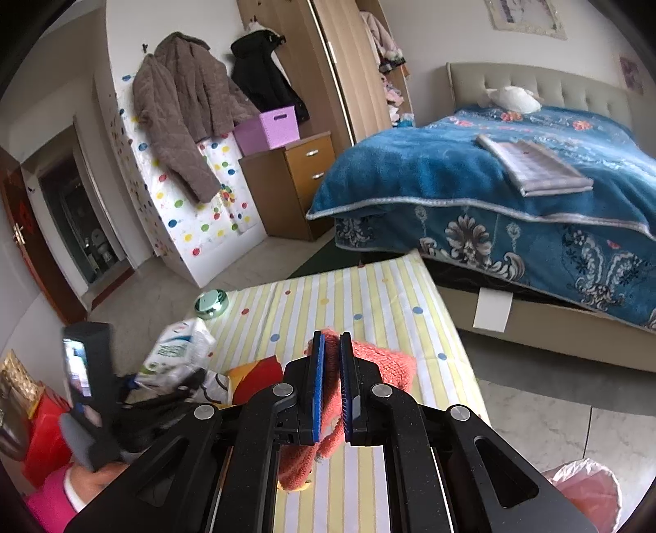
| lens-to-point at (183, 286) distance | 5 feet |
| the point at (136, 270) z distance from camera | 7 feet |
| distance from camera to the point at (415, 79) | 6 feet |
